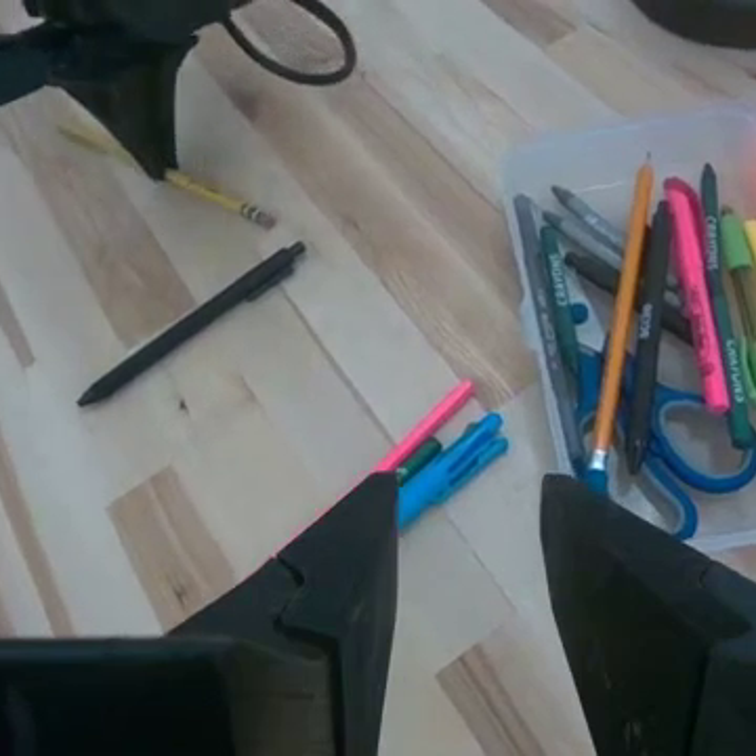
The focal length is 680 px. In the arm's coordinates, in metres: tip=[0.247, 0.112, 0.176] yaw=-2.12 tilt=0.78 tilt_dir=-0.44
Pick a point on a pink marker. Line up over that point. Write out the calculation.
Pink marker: pixel (689, 265)
Where the gripper would land: (482, 611)
Error right in the image ≈ 0.105 m
Error up in the image ≈ 0.154 m
Image right, in the arm's axes = (cos(yaw), sin(yaw)) = (cos(-2.12), sin(-2.12)) = (-0.522, -0.853)
Image up, in the arm's axes = (-sin(yaw), cos(yaw)) = (0.853, -0.522)
Move = error right × image right + error up × image up = 0.105 × (-0.522, -0.853) + 0.154 × (0.853, -0.522) = (0.077, -0.170) m
Target = tip + move = (0.247, 0.112) + (0.077, -0.170) = (0.324, -0.058) m
Length of the move = √(0.077² + (-0.170)²) = 0.187 m
Lined up to begin with (within 0.02 m)? 0.187 ≥ 0.02, so no
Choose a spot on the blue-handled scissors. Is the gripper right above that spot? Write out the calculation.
Blue-handled scissors: pixel (677, 475)
Where the gripper would land: (482, 611)
Error right in the image ≈ 0.085 m
Error up in the image ≈ 0.053 m
Image right, in the arm's axes = (cos(yaw), sin(yaw)) = (cos(-2.12), sin(-2.12)) = (-0.522, -0.853)
Image up, in the arm's axes = (-sin(yaw), cos(yaw)) = (0.853, -0.522)
Move = error right × image right + error up × image up = 0.085 × (-0.522, -0.853) + 0.053 × (0.853, -0.522) = (0.001, -0.100) m
Target = tip + move = (0.247, 0.112) + (0.001, -0.100) = (0.248, 0.012) m
Length of the move = √(0.001² + (-0.100)²) = 0.100 m
Lined up (within 0.02 m)? 0.100 ≥ 0.02, so no
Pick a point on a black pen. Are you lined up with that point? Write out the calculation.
Black pen: pixel (274, 269)
Where the gripper would land: (482, 611)
Error right in the image ≈ -0.105 m
Error up in the image ≈ 0.178 m
Image right, in the arm's axes = (cos(yaw), sin(yaw)) = (cos(-2.12), sin(-2.12)) = (-0.522, -0.853)
Image up, in the arm's axes = (-sin(yaw), cos(yaw)) = (0.853, -0.522)
Move = error right × image right + error up × image up = -0.105 × (-0.522, -0.853) + 0.178 × (0.853, -0.522) = (0.207, -0.003) m
Target = tip + move = (0.247, 0.112) + (0.207, -0.003) = (0.454, 0.109) m
Length of the move = √(0.207² + (-0.003)²) = 0.207 m
Lined up (within 0.02 m)? 0.207 ≥ 0.02, so no
